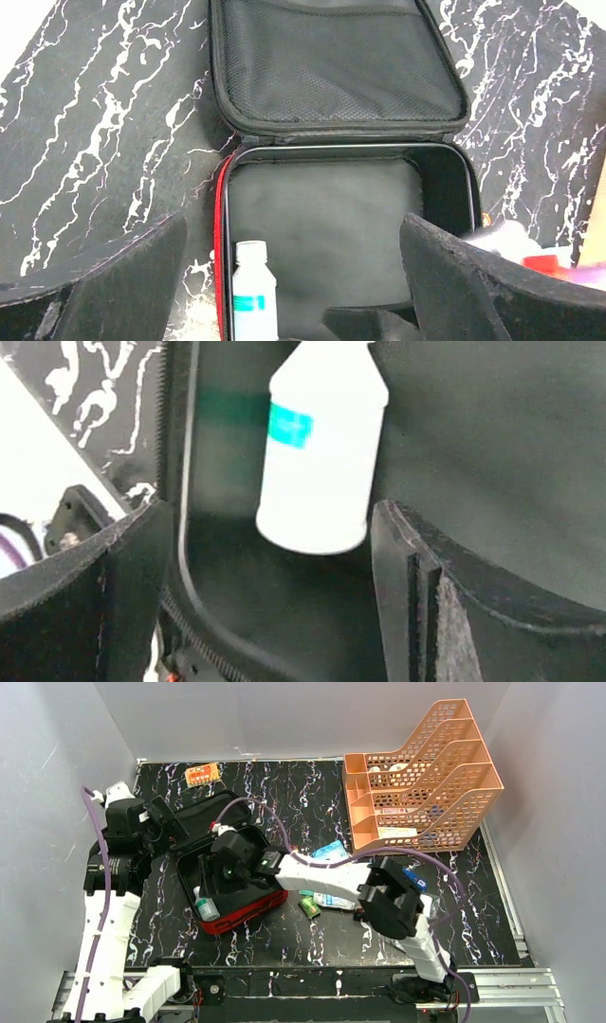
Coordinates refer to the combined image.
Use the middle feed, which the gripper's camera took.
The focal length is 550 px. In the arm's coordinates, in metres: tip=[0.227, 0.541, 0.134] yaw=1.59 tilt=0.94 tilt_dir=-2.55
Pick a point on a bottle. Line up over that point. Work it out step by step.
Bottle: at (323, 437)
Where the gripper would land: (415, 463)
Error right in the picture ≈ -0.017 m
Error up in the picture ≈ 0.014 m
Picture right, in the arm's axes = (cos(yaw), sin(yaw)) = (cos(1.59), sin(1.59)) = (-0.019, 1.000)
Picture up, in the arm's axes = (-sin(yaw), cos(yaw)) = (-1.000, -0.019)
Move = error right * picture right + error up * picture up = -0.017 * (-0.019, 1.000) + 0.014 * (-1.000, -0.019) = (-0.014, -0.017) m
New position = tip + move = (0.227, 0.541) + (-0.014, -0.017) = (0.213, 0.524) m
Length of the move = sqrt((-0.014)^2 + (-0.017)^2) = 0.022 m
Lined up already (within 0.02 m)? 0.022 >= 0.02, so no
